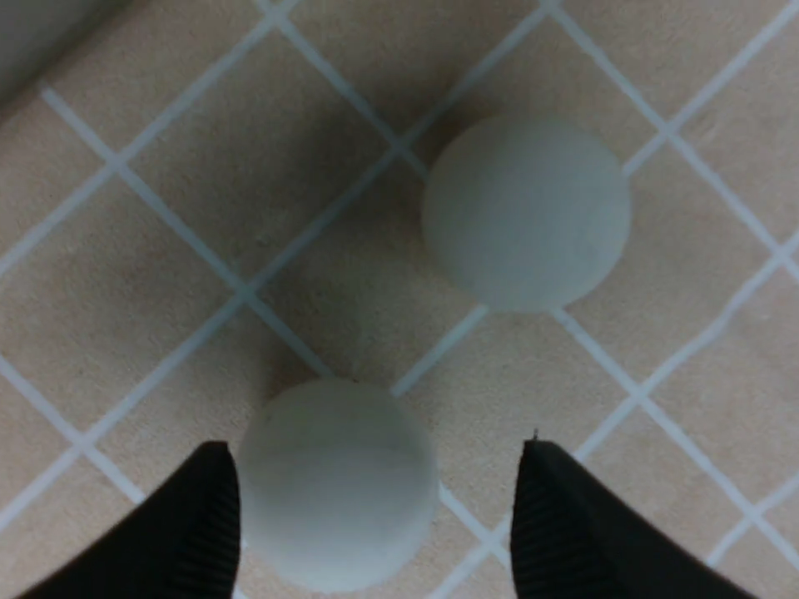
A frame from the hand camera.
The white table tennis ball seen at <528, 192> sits 5 in from the camera.
